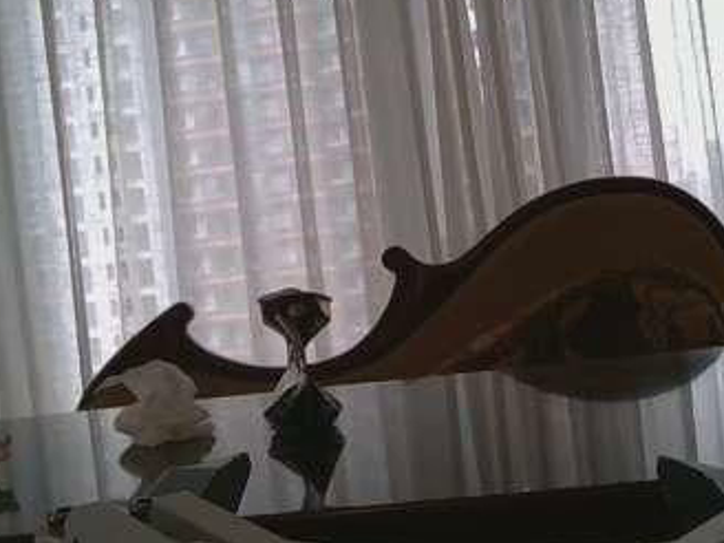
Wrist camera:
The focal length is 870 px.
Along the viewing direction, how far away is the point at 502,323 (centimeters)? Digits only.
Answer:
184.7
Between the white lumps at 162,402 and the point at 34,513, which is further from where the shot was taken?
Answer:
white lumps at 162,402
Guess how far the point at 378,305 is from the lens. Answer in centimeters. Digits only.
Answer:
267.7
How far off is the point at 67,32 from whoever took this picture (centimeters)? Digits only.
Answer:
282.5
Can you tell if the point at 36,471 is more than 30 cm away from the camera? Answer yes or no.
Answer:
Yes
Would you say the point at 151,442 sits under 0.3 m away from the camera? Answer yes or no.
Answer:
No
